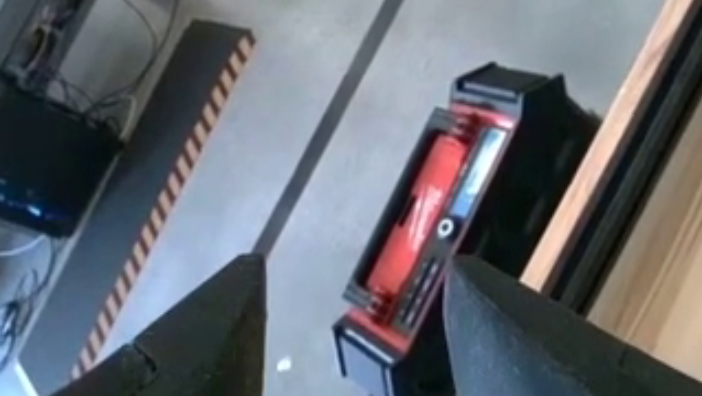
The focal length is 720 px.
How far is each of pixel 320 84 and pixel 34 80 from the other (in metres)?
1.576

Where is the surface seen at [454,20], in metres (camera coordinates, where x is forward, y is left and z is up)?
(1.816, -0.259, 0.451)

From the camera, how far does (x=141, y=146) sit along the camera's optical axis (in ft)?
9.089

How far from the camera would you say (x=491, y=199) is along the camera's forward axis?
105.9 centimetres

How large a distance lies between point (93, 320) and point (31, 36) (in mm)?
1329

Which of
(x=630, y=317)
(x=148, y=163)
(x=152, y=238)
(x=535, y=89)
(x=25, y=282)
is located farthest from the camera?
(x=25, y=282)

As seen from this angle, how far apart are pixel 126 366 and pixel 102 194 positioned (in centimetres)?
297.2

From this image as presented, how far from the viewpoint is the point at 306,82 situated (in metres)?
2.163

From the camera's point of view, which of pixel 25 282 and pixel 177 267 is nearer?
pixel 177 267

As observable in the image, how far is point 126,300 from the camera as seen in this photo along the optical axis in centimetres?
244.3

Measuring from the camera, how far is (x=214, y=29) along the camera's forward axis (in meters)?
2.693

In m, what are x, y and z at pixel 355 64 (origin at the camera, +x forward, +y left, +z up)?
(2.029, -0.008, 0.381)

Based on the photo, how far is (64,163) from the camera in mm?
2848

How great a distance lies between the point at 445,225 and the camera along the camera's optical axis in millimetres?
1071

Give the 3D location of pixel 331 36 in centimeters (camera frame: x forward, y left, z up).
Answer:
(215.3, 6.4, 49.3)

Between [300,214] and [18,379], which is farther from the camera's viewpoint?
[18,379]

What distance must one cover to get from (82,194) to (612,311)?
2.830 m

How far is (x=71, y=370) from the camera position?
8.351ft

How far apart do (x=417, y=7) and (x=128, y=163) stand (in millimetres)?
1421

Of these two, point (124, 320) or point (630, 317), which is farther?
point (124, 320)

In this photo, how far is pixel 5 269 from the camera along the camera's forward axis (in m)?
3.259

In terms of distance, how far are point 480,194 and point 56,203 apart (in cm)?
230.2

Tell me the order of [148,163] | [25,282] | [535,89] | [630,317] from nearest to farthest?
[630,317] < [535,89] < [148,163] < [25,282]
